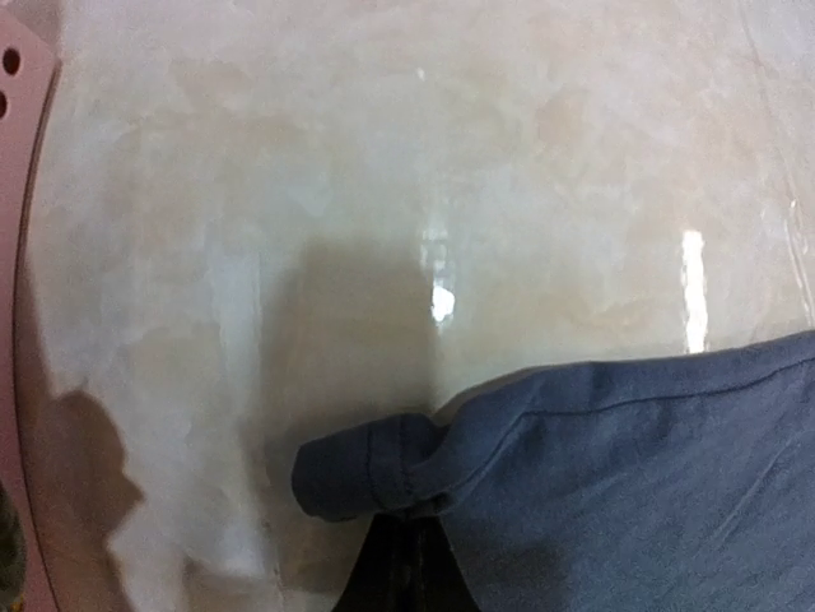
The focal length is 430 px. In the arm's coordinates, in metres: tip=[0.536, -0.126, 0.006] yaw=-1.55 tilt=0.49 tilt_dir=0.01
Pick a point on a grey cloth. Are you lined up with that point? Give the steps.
Grey cloth: pixel (627, 485)
Going straight down, the gripper lands at: (405, 523)
Gap right in the picture ≈ 0.059 m
Gap up in the picture ≈ 0.003 m
Picture right, in the arm's axes = (cos(yaw), sin(yaw)) = (cos(-1.55), sin(-1.55)) = (0.021, -1.000)
Picture up, in the arm's axes = (-sin(yaw), cos(yaw)) = (1.000, 0.021)
Move = gap right * picture right + gap up * picture up = 0.059 * (0.021, -1.000) + 0.003 * (1.000, 0.021) = (0.004, -0.059) m
Target = tip + move = (0.536, -0.126) + (0.004, -0.059) = (0.540, -0.185) m
Length of the move = sqrt(0.004^2 + (-0.059)^2) = 0.059 m
Lined up (within 0.02 m)? 0.059 >= 0.02, so no
